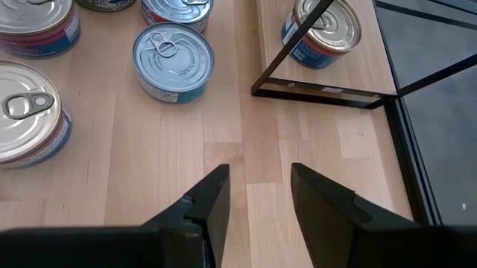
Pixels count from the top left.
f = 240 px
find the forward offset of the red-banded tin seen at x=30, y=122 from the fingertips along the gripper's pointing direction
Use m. 0.087 m.
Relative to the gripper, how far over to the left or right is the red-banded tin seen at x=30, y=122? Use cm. 17.6 cm left.
